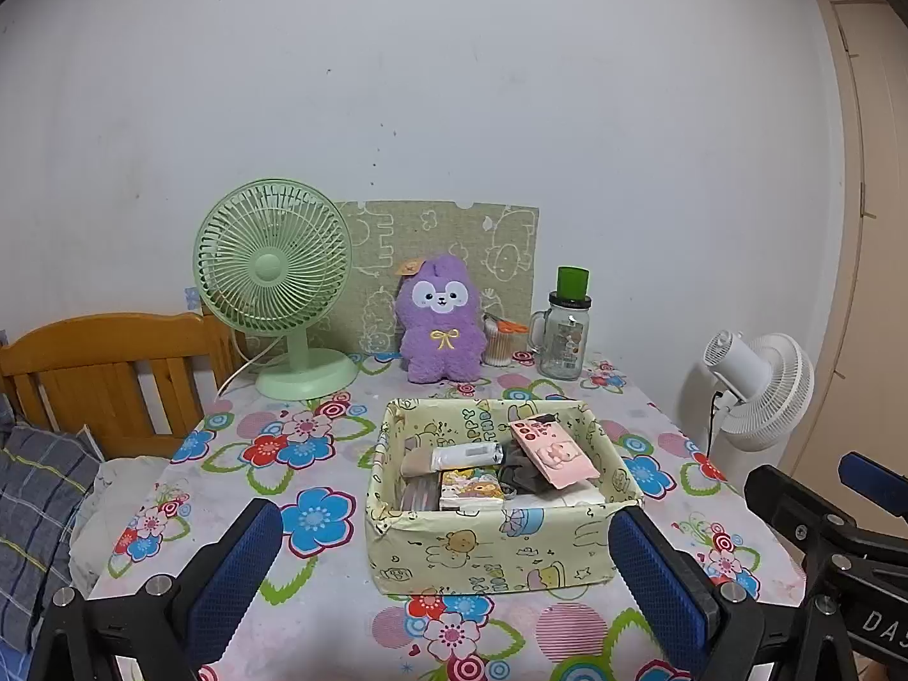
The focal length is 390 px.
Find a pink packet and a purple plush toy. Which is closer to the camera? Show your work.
Pink packet: pixel (558, 452), depth ≈ 29.8 cm
Purple plush toy: pixel (440, 327), depth ≈ 60.4 cm
Depths: 29.8 < 60.4
Answer: pink packet
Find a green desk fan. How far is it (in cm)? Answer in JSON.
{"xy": [277, 282], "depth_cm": 44.4}
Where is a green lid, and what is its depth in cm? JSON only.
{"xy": [573, 284], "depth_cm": 58.3}
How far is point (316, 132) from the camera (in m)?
0.547
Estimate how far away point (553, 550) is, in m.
0.253
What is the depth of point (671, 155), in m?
0.608
